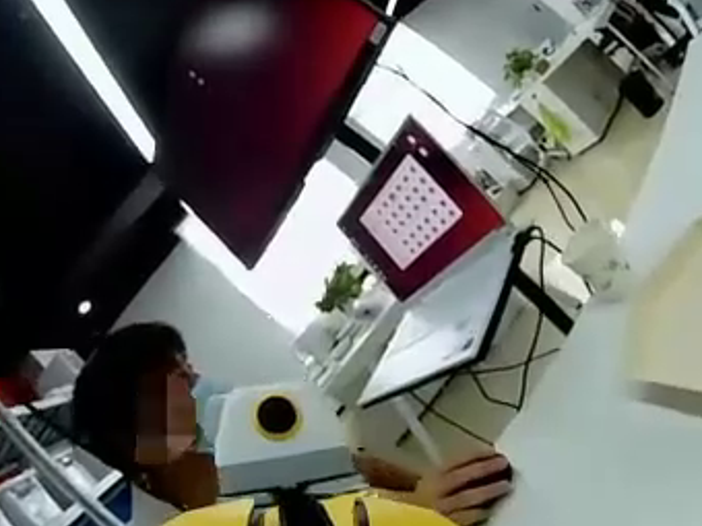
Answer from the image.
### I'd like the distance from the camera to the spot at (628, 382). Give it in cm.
35.1

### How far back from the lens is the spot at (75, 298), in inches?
137.2

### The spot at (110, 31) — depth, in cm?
214.1

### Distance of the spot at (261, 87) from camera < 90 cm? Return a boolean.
True

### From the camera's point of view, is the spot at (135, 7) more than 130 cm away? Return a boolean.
True

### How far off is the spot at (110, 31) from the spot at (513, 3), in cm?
524.4

